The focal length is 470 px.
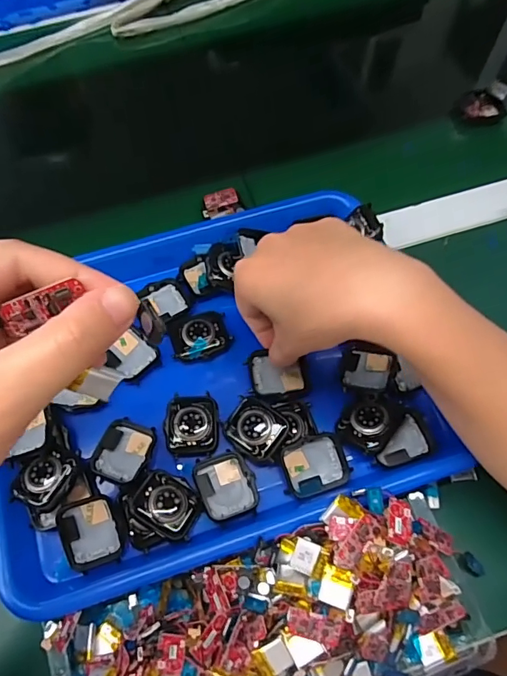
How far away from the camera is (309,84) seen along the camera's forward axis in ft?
3.243

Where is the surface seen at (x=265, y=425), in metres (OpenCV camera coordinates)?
(0.007, 0.061, 0.316)

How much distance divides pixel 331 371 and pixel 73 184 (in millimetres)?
875

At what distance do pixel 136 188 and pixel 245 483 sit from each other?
953 millimetres

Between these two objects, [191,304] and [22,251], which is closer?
[22,251]

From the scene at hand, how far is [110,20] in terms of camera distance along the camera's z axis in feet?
1.900

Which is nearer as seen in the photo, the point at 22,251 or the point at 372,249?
the point at 22,251

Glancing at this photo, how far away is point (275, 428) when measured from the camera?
313 mm

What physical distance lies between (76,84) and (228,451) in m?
0.933

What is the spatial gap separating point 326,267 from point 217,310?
13.4cm

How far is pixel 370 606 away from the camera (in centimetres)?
26.3

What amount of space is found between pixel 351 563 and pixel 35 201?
995 millimetres

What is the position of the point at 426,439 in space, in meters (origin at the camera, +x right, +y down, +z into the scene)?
(0.117, 0.071, 0.324)

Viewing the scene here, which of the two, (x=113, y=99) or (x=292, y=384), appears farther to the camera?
(x=113, y=99)

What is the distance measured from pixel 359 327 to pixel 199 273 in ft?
0.583

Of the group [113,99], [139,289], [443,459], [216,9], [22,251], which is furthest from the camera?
[113,99]

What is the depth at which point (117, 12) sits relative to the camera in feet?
1.908

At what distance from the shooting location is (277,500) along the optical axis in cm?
30.5

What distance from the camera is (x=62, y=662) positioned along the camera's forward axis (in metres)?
0.265

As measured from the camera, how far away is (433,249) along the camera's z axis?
0.427m

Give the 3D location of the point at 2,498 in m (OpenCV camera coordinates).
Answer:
(-0.160, 0.103, 0.284)

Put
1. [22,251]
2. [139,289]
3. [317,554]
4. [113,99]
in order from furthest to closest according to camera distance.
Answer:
[113,99]
[139,289]
[317,554]
[22,251]

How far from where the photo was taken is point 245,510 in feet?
0.984
